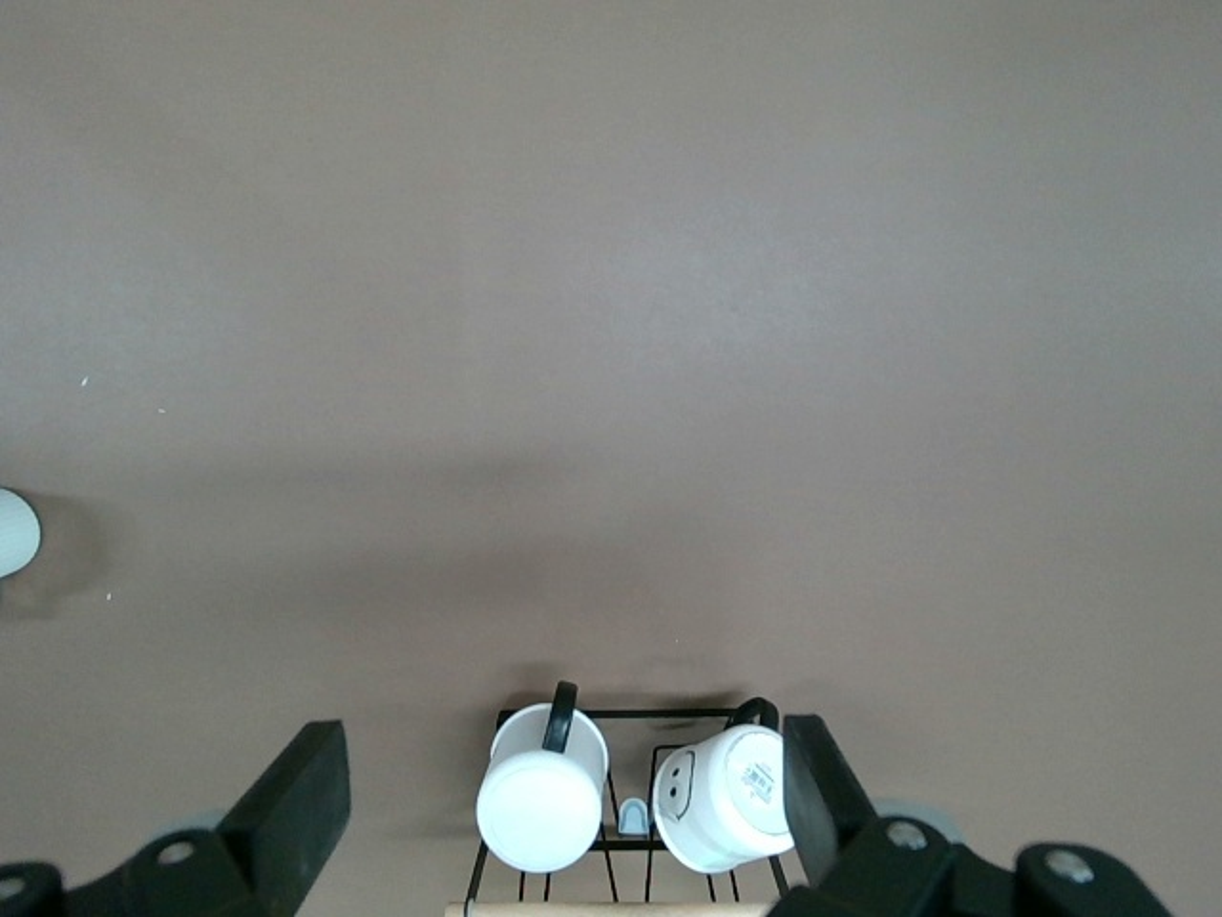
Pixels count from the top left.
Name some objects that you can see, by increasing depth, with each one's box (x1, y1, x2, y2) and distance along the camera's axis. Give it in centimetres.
1. white mug: [653, 697, 794, 873]; 49.6 cm
2. white round object: [477, 749, 601, 873]; 50.1 cm
3. white mug: [477, 682, 609, 873]; 50.2 cm
4. white round object: [0, 489, 40, 577]; 60.1 cm

